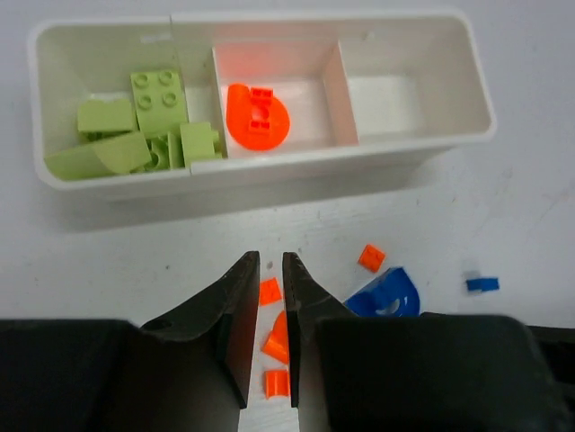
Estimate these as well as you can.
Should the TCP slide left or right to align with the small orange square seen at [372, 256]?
right
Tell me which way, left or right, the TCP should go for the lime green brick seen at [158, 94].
left
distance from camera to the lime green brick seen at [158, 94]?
23.5 cm
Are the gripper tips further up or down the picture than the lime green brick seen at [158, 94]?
down
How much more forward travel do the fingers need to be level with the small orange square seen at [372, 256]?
6.4 cm
